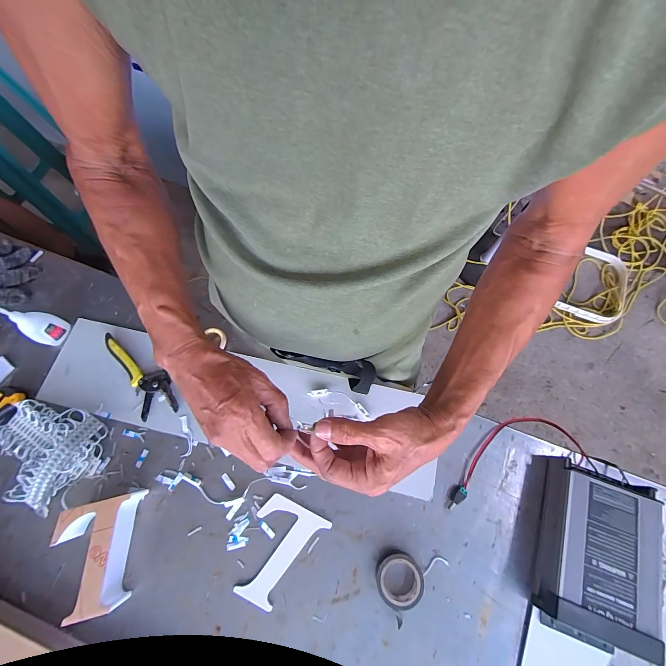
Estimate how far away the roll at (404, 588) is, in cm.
38.9
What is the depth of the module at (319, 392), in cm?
47.2
